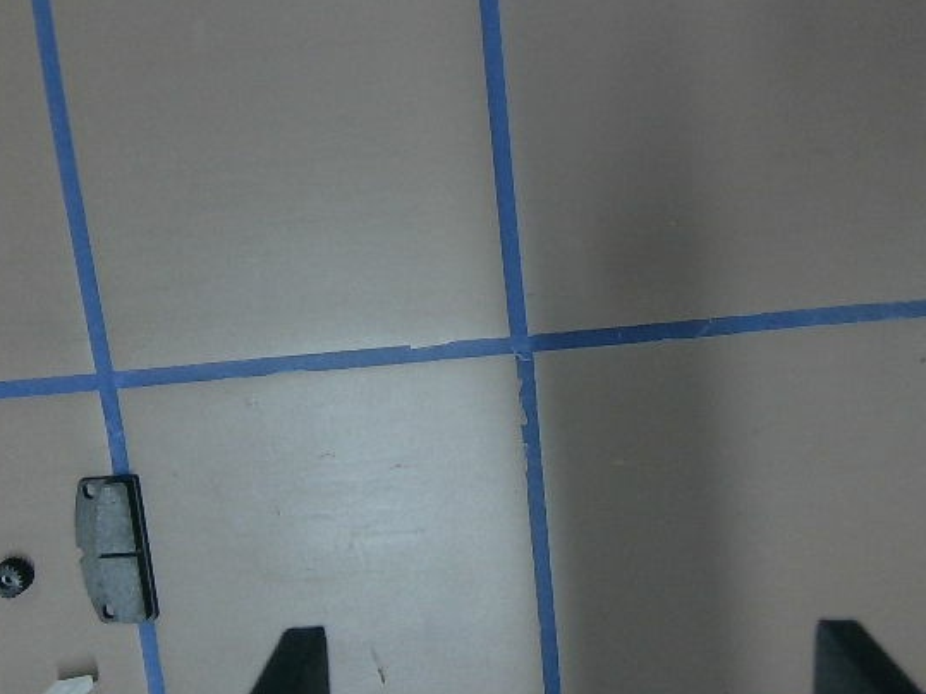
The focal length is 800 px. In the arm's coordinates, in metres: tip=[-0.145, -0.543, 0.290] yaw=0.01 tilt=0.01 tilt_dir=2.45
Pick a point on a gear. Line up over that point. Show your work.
Gear: at (12, 574)
Going straight down, the gripper lands at: (534, 399)
Error right in the picture ≈ -0.309 m
Error up in the picture ≈ -0.098 m
Picture right, in the arm's axes = (cos(yaw), sin(yaw)) = (cos(0.01), sin(0.01)) = (1.000, 0.010)
Picture up, in the arm's axes = (-sin(yaw), cos(yaw)) = (-0.010, 1.000)
Move = error right × picture right + error up × picture up = -0.309 × (1.000, 0.010) + (-0.098) × (-0.010, 1.000) = (-0.308, -0.101) m
New position = tip + move = (-0.145, -0.543) + (-0.308, -0.101) = (-0.453, -0.644) m
Length of the move = √((-0.308)² + (-0.101)²) = 0.324 m
Lined up before the move (within 0.02 m)? 0.324 ≥ 0.02, so no
